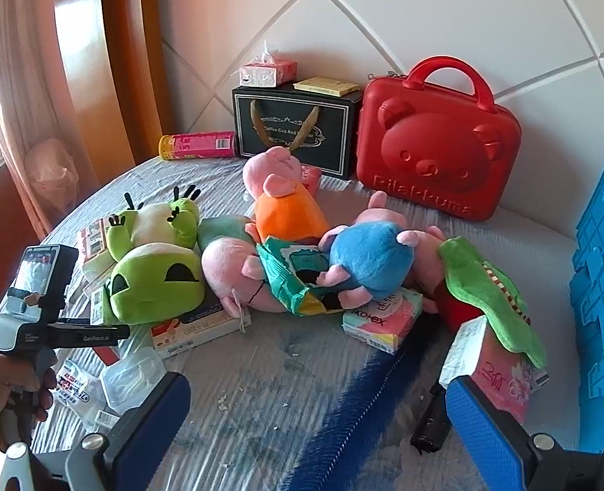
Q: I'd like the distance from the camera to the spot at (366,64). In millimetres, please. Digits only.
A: 595
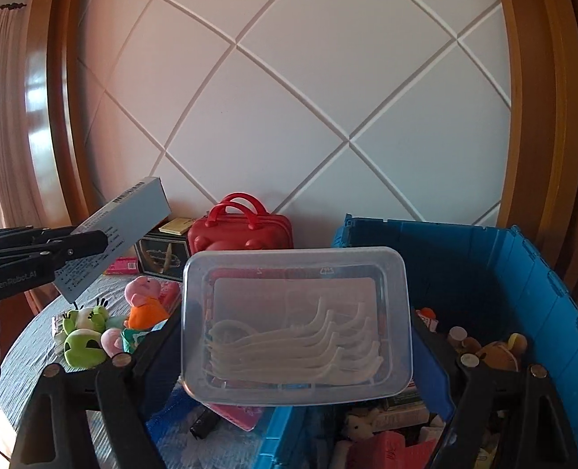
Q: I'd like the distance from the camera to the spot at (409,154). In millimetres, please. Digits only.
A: 646
